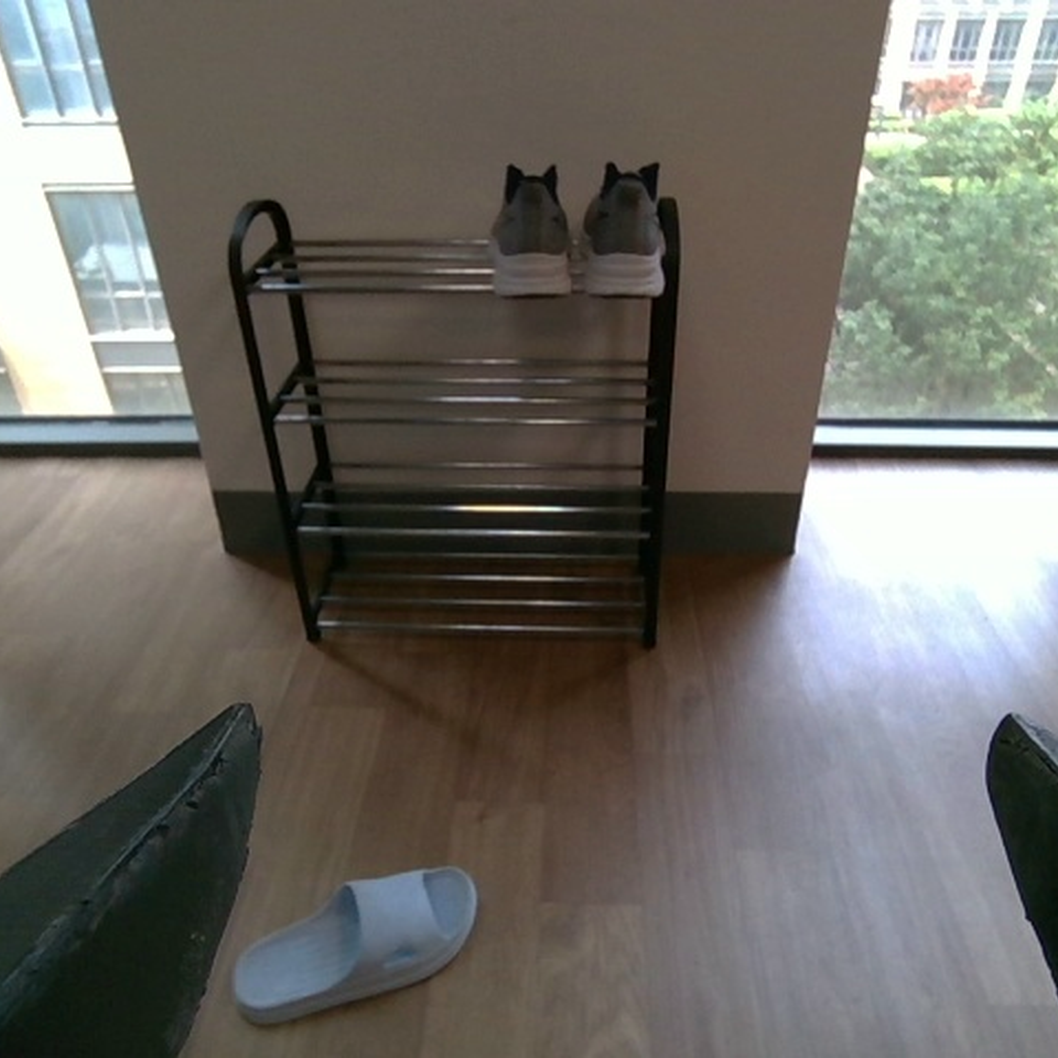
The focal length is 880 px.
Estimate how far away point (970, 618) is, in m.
1.247
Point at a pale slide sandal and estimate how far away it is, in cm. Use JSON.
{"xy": [384, 935], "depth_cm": 77.9}
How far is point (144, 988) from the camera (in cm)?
7.6
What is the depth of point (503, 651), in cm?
118.3
